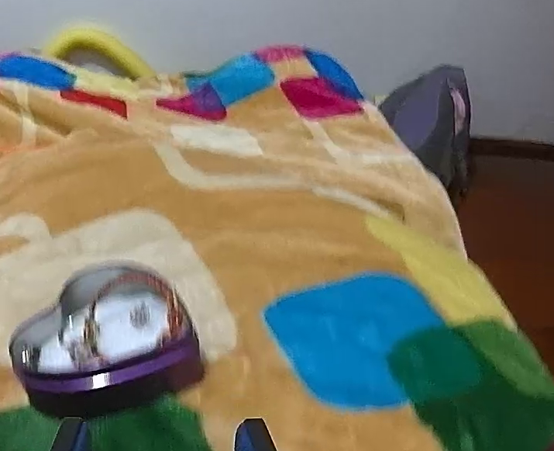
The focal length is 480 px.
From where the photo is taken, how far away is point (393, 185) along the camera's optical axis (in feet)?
1.903

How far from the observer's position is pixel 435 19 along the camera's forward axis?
4.885 feet

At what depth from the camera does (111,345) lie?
0.775ft

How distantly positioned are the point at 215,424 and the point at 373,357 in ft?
0.313

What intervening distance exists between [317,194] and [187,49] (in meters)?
1.221

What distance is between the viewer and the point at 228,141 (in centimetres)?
67.5

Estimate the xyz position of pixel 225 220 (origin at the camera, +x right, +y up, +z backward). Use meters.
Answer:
(-0.040, 0.004, -0.368)

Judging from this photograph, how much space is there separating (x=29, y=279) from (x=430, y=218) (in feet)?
1.432

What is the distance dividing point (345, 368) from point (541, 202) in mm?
1663

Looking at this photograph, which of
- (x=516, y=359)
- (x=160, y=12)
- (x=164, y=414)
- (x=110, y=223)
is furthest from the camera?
(x=160, y=12)

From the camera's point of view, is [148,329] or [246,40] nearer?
[148,329]

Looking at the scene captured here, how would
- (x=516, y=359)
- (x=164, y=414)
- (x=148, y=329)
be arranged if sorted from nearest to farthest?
(x=164, y=414), (x=148, y=329), (x=516, y=359)

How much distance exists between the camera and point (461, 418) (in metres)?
0.220

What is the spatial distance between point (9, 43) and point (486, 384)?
1.616 m

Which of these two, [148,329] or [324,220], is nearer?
[148,329]

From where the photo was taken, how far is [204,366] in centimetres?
24.8

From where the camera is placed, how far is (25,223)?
361 millimetres

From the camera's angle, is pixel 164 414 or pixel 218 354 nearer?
pixel 164 414

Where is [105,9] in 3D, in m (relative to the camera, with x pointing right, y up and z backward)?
(-0.487, 0.702, -1.341)

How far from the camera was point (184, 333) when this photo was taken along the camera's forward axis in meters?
0.227

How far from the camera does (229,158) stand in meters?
0.450

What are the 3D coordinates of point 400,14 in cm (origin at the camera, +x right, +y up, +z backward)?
(44.7, 71.0, -147.1)

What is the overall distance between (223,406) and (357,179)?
41.0 cm
